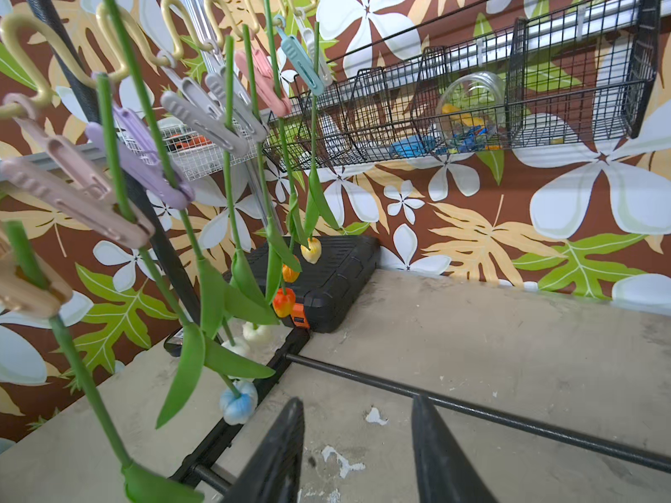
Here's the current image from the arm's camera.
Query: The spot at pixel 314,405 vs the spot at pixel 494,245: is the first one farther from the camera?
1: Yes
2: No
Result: 2
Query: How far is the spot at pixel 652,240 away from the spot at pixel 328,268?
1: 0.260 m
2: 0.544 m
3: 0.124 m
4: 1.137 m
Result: 2
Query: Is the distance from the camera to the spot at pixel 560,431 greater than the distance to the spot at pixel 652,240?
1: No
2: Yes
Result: 1
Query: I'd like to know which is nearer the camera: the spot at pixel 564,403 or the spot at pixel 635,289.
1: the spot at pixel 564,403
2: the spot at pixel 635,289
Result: 1
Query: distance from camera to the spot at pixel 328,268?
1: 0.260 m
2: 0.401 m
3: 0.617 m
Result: 3
